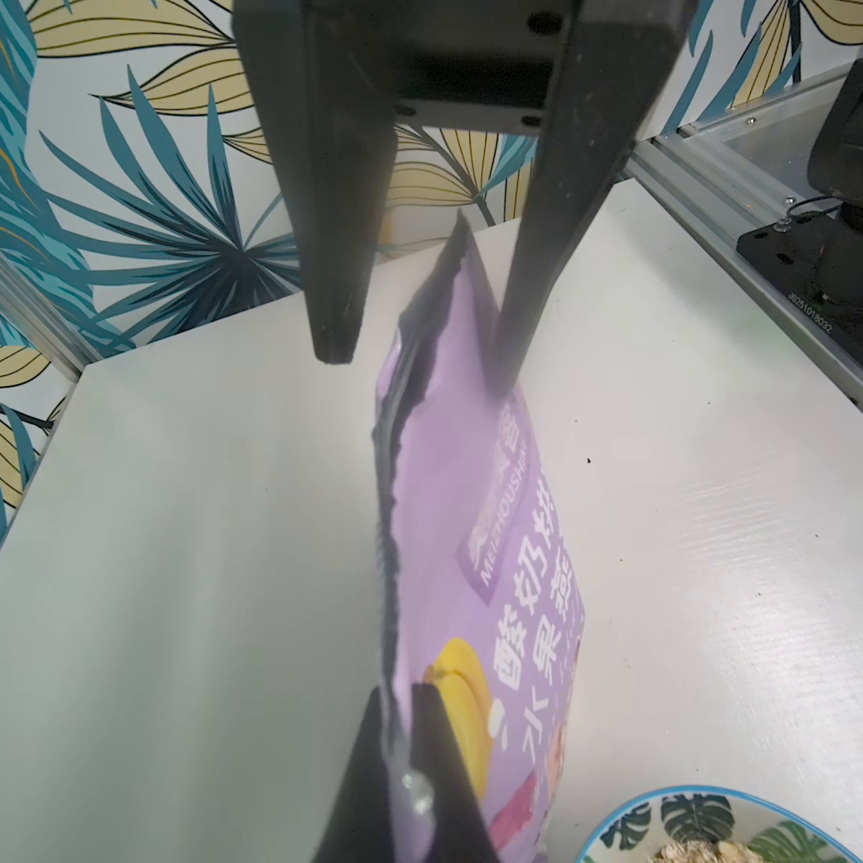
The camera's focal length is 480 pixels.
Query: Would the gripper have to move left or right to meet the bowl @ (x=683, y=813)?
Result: Right
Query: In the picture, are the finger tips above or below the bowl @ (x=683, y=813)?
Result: Above
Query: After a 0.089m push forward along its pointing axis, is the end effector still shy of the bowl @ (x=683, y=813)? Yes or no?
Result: No
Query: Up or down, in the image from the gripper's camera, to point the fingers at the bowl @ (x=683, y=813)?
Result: Down
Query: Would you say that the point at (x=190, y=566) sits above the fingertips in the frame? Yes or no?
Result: Yes
